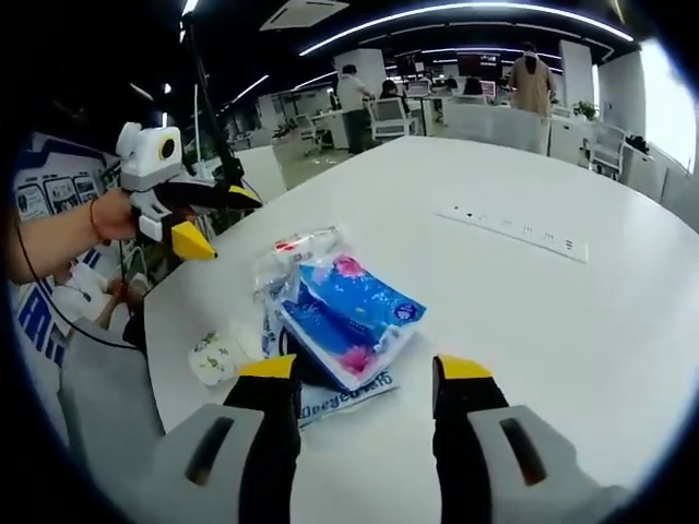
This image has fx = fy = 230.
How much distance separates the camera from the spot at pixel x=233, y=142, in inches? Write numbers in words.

one hundred sixty-eight inches

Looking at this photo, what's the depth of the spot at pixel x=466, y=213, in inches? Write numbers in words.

fifteen inches

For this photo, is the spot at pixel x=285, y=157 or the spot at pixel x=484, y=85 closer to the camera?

the spot at pixel x=484, y=85

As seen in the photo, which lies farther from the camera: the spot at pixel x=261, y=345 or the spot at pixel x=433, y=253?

the spot at pixel x=433, y=253

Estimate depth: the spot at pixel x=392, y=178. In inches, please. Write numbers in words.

twenty-two inches

